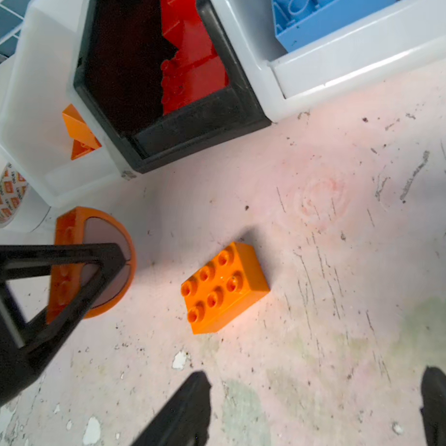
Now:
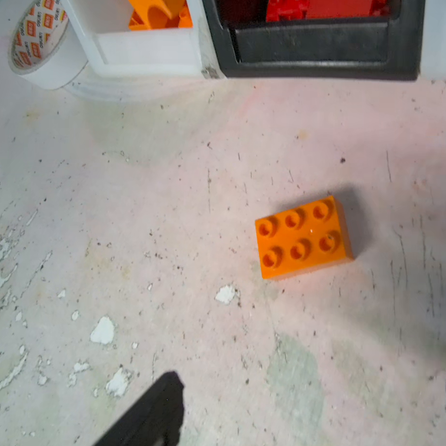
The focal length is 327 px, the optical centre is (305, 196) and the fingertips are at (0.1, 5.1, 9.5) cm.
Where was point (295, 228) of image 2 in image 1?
[208, 280]
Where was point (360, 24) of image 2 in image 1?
[211, 99]
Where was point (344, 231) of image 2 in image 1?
[251, 268]
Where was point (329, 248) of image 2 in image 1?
[234, 287]
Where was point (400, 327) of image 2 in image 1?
[316, 338]
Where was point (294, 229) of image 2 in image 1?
[208, 280]
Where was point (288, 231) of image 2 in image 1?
[204, 284]
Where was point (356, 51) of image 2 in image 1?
[220, 119]
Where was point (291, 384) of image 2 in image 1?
[243, 425]
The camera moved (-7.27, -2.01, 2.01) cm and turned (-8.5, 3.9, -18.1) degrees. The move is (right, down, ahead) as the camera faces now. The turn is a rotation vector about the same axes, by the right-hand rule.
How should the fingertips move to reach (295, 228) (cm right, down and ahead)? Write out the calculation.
In image 1: (208, 280)
Lens distortion: small
Without the rotation = (208, 280) rotated by (8.5, -3.9, 18.1) degrees = (172, 194)
Disparity in x = 172 − 295 = -123 px
Pixels from centre = 172 − 305 = -133 px
Depth = (focal length × move right − pixels from centre × move ahead) / disparity = (327 × (-7.27) − (-133) × 2.01) / (-123) = (-2377.29 − (-267.33)) / (-123) = -2109.96 / (-123) = 17.2 cm
Right of the camera = (x − centre x) × depth / focal length = (295 − 305) × 17.2 / 327 = -0.5 cm
Down from the camera = (y − centre y) × depth / focal length = (228 − 196) × 17.2 / 327 = 1.7 cm
From the fingertips = (right, down, depth) − fingertips = (-0.5, 1.7, 17.2) − (0.1, 5.1, 9.5) = (-0.6, -3.4, 7.7) cm
Would the fingertips close on that exact spot? no
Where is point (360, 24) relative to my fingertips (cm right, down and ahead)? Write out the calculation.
In image 1: (211, 99)
Lens distortion: small
Without the rotation = (211, 99) rotated by (8.5, -3.9, 18.1) degrees = (226, 11)
Disparity in x = 226 − 360 = -134 px
Pixels from centre = 226 − 305 = -79 px
Depth = (focal length × move right − pixels from centre × move ahead) / disparity = (327 × (-7.27) − (-79) × 2.01) / (-134) = (-2377.29 − (-158.79)) / (-134) = -2218.5 / (-134) = 16.6 cm
Right of the camera ≈ 2.8 cm
Down from the camera ≈ -8.2 cm
From the fingertips = (right, down, depth) − fingertips = (2.8, -8.2, 16.6) − (0.1, 5.1, 9.5) = (2.7, -13.3, 7.1) cm
Would the fingertips close on that exact spot? no
